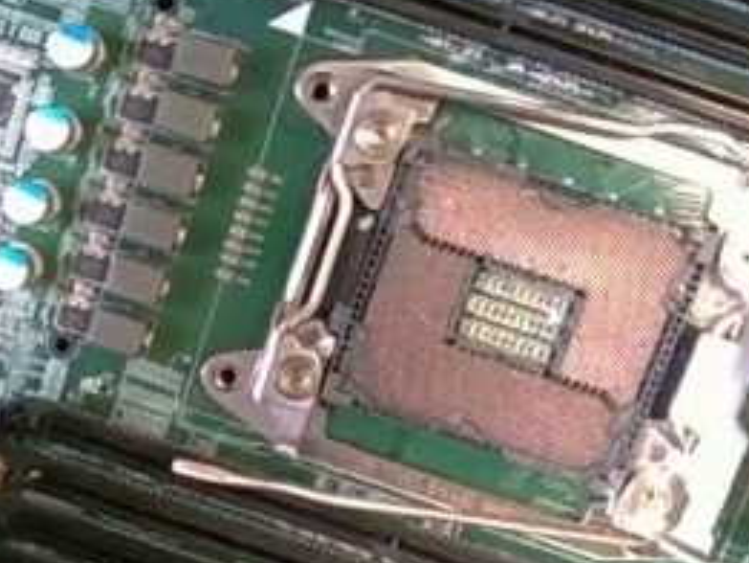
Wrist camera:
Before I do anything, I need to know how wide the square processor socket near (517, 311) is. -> 0.058 m
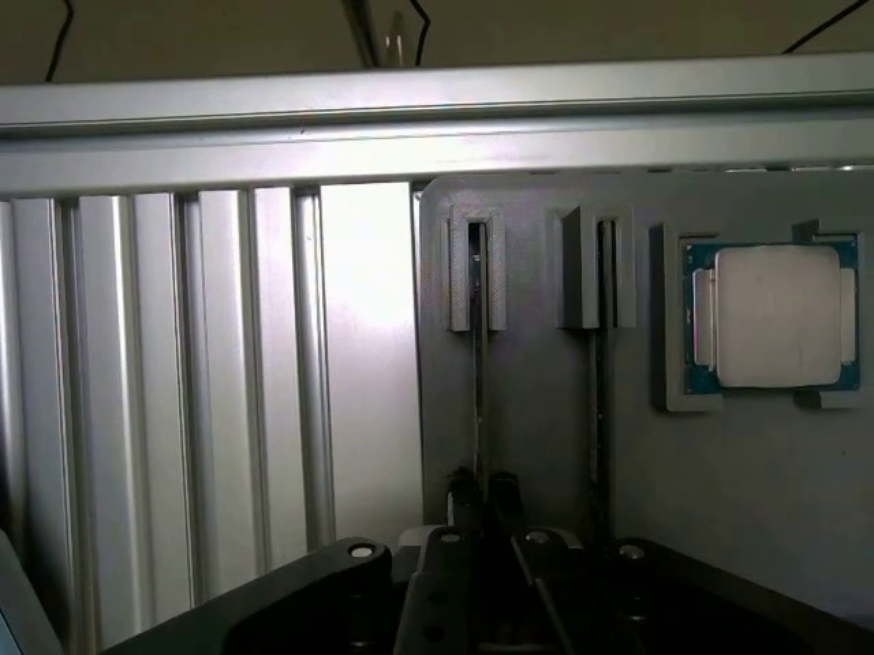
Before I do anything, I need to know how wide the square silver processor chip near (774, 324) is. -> 0.048 m
